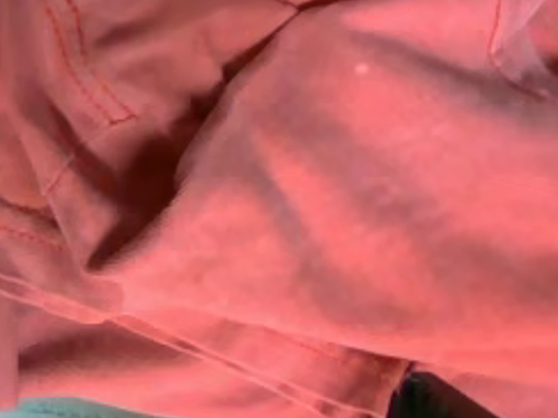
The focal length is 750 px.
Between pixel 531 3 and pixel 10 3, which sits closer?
pixel 10 3

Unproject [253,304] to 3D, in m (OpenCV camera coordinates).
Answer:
(-0.007, 0.024, 0.193)

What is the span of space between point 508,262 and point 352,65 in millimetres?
75

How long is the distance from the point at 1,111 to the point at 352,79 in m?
0.09

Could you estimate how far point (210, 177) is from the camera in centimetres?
17.5

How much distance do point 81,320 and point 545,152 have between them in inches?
5.41

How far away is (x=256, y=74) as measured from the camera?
0.19 metres

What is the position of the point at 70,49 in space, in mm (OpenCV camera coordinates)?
(-49, -37, 167)

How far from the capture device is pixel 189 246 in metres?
0.18

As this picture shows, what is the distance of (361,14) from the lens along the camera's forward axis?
197mm

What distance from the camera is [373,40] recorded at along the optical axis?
7.88 inches

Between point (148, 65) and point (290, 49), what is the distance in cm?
4.0

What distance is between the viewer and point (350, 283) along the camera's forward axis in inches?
8.09

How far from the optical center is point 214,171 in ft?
0.58

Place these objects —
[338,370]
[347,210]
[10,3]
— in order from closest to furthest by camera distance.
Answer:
1. [10,3]
2. [347,210]
3. [338,370]

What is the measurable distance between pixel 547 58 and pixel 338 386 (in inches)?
4.71

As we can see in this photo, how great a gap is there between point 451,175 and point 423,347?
49 mm

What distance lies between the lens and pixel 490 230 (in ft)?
0.73

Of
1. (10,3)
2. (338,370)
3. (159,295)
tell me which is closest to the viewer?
(10,3)

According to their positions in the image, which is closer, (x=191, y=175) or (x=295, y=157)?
(x=191, y=175)

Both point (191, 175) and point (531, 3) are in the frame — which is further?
point (531, 3)

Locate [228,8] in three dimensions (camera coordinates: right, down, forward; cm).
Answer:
(-1.2, -4.8, 17.7)

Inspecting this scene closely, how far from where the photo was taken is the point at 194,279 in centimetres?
18.1
